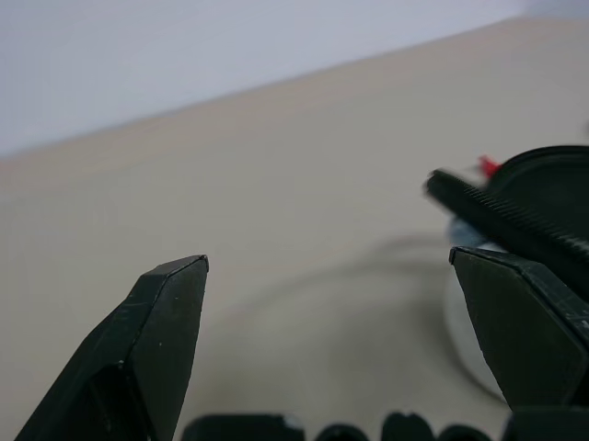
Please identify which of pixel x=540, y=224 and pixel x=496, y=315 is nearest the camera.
Pixel x=496, y=315.

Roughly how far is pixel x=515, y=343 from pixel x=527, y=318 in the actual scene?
0.3 inches.

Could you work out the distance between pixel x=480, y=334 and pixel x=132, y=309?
3.3 inches.

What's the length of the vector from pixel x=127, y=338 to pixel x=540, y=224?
4.9 inches.

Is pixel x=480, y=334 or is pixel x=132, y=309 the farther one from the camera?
Pixel x=480, y=334.

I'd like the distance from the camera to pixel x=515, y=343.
3.0 inches.

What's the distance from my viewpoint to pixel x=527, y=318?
2.8 inches.

